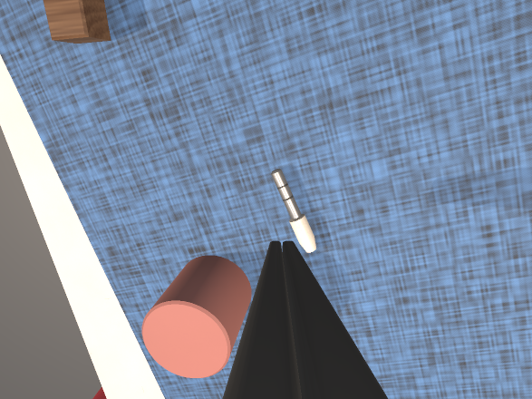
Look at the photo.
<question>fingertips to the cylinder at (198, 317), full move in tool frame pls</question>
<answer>Shift 4.0 cm left, 4.6 cm down and 1.0 cm forward.</answer>
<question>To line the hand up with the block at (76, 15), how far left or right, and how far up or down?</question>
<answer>9.7 cm left and 9.1 cm up, then it's aligned.</answer>
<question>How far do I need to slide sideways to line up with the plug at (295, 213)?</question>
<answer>It comes to 1.1 cm right.</answer>
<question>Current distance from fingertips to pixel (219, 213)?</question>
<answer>7.5 cm, roughly.</answer>
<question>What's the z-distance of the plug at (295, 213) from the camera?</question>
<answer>About 19.8 cm from the camera.</answer>
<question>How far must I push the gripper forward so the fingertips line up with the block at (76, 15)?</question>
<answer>6.8 cm more.</answer>
